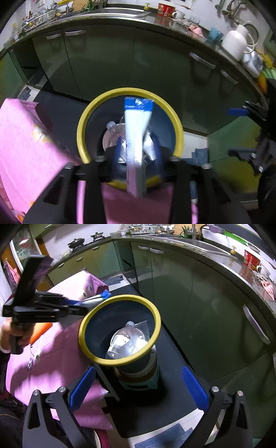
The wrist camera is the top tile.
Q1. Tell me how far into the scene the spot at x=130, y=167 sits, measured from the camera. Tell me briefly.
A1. The spot at x=130, y=167 is at a depth of 0.111m.

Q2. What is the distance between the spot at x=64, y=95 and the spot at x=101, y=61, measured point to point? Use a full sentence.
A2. In the real scene, the spot at x=64, y=95 and the spot at x=101, y=61 are separated by 0.749m, point to point.

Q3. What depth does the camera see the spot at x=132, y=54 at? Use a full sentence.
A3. The range from the camera to the spot at x=132, y=54 is 0.439m.

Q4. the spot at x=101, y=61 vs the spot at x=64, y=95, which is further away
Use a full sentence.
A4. Depth comparison of the spot at x=101, y=61 and the spot at x=64, y=95: the farther is the spot at x=64, y=95.

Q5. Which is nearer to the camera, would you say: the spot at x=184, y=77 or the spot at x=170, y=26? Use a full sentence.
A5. Of the spot at x=184, y=77 and the spot at x=170, y=26, the shallower in depth is the spot at x=170, y=26.

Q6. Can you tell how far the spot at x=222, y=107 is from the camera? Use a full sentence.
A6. From where the picture was taken, the spot at x=222, y=107 is about 0.557m away.

